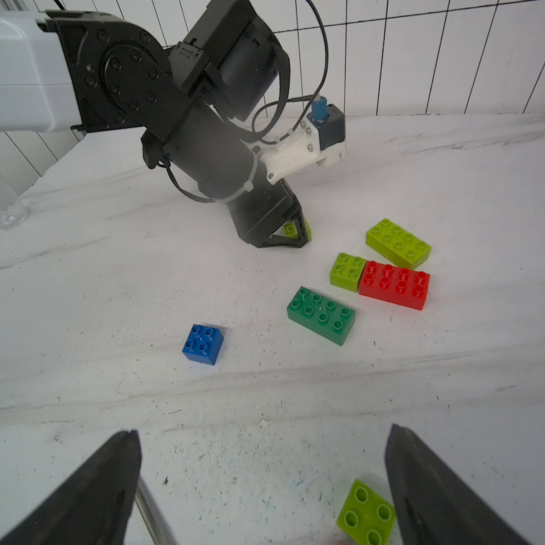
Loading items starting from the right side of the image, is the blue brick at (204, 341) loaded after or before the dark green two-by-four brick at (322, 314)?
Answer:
after
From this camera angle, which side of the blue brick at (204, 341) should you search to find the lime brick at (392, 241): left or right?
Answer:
right
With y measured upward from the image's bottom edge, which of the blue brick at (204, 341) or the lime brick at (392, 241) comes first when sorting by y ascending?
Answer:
the blue brick
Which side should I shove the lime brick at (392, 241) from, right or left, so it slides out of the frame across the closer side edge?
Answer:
left
